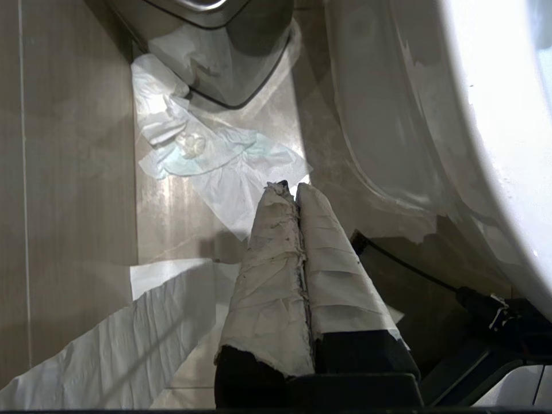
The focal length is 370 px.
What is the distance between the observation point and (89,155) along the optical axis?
0.461m

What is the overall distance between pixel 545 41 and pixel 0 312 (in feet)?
1.863

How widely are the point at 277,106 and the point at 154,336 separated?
41.1cm

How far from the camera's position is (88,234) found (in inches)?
17.86

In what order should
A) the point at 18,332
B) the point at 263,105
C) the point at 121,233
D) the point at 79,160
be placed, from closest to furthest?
the point at 18,332
the point at 79,160
the point at 121,233
the point at 263,105

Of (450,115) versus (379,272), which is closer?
(450,115)

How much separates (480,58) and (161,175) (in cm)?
51.1

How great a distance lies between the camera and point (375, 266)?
1.971 feet

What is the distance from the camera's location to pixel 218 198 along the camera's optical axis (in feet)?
2.004

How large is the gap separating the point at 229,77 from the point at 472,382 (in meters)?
0.448

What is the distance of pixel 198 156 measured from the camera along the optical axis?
1.987 feet

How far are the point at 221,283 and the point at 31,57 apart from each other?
1.309 ft

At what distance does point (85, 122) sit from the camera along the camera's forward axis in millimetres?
456

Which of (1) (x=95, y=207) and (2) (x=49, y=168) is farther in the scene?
(1) (x=95, y=207)

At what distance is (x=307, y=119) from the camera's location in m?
0.631

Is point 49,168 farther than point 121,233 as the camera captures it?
No

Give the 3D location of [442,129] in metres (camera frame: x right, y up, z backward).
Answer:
(0.095, 0.045, -0.222)

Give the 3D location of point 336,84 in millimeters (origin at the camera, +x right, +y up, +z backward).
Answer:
(98, 203, -633)

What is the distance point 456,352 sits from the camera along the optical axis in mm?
434

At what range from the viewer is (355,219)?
2.016 ft

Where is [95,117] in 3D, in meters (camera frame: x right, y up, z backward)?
(-0.235, 0.117, -0.480)

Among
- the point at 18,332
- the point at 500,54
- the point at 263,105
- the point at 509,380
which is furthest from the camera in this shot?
the point at 263,105

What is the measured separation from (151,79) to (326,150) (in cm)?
30.1
